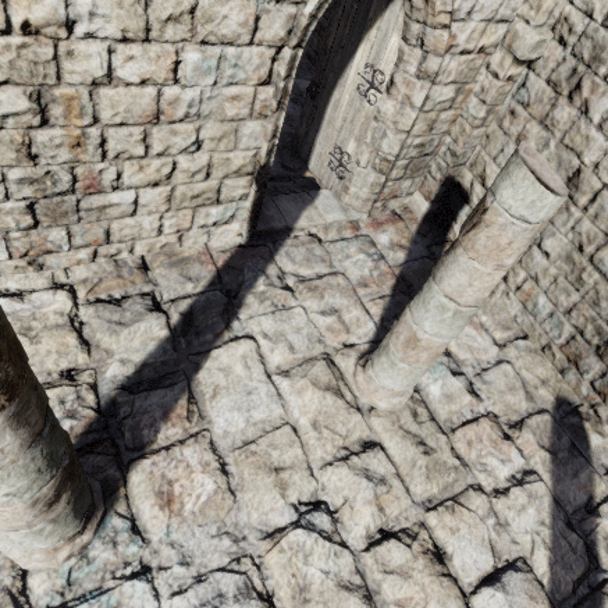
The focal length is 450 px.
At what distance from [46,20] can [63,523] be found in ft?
12.4

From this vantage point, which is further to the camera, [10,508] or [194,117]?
[194,117]

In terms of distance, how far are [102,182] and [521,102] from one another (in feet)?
17.8

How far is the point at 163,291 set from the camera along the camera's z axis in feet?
18.9

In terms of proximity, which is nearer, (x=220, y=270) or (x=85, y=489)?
(x=85, y=489)

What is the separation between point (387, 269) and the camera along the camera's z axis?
6.75m

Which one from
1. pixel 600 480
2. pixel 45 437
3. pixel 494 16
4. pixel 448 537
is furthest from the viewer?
pixel 600 480

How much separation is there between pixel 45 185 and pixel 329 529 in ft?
14.5

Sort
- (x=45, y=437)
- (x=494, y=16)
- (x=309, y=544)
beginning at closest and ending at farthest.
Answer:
(x=45, y=437) < (x=309, y=544) < (x=494, y=16)

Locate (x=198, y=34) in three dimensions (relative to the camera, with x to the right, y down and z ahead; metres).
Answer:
(-0.96, -2.50, 4.00)

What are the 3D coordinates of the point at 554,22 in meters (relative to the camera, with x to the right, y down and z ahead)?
(3.18, -3.57, 5.10)

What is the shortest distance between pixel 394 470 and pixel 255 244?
354 cm

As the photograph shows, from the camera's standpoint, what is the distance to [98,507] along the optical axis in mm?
4108

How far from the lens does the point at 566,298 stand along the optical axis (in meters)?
5.84

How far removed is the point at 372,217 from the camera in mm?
7370

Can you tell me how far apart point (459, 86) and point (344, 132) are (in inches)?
70.5

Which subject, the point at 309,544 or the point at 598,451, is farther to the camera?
the point at 598,451

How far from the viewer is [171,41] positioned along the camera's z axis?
397 centimetres

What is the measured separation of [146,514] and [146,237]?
3.18m

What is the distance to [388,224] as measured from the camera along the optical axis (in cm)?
735

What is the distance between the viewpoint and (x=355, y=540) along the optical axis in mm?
4467

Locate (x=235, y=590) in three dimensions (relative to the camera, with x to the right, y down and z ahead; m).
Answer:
(-0.55, 2.41, 4.08)

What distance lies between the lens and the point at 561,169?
543cm
